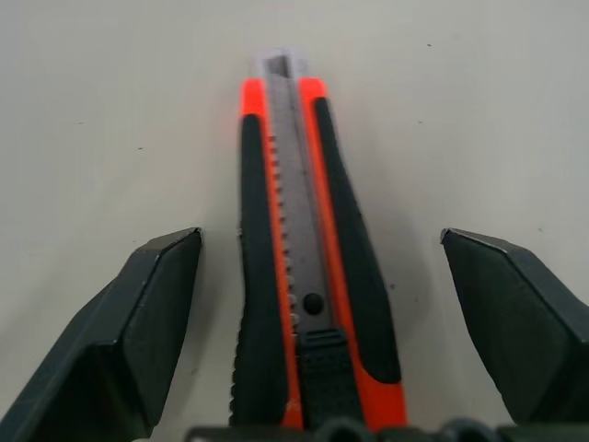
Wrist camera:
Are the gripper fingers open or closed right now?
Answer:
Open, one on each side
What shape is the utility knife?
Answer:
It is long and narrow with rounded grips along its sides.
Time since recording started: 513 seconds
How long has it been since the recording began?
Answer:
513 seconds
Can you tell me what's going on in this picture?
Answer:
An orange and black utility knife with a grey metal channel rests on a pale, lightly speckled surface. Two dark gripper fingers are open on either side of it, and nothing else is on the surface nearby.
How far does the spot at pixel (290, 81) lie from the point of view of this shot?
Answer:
By my estimate, the spot at pixel (290, 81) is 12.0 centimetres from the camera.
